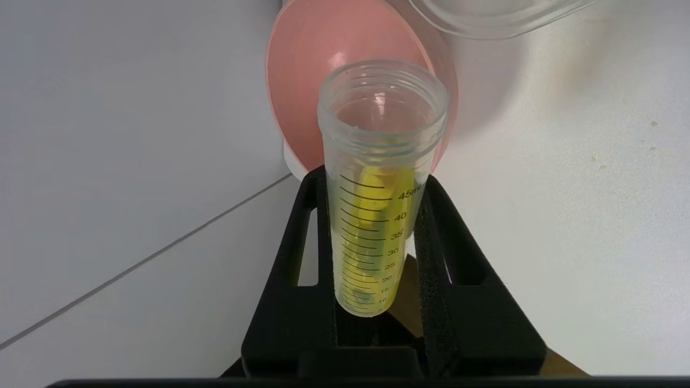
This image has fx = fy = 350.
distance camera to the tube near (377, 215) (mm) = 107
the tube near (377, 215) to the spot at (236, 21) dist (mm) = 261
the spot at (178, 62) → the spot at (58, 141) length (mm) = 101
